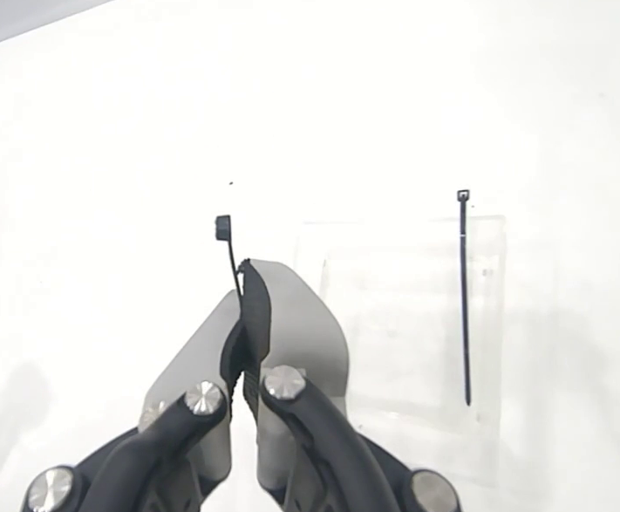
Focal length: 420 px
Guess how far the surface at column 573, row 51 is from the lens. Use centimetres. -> 24.1
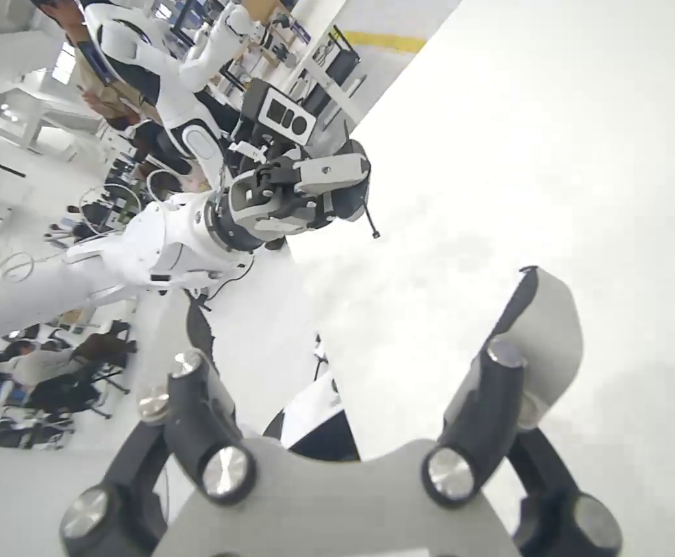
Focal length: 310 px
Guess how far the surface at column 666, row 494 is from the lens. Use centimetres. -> 16.5
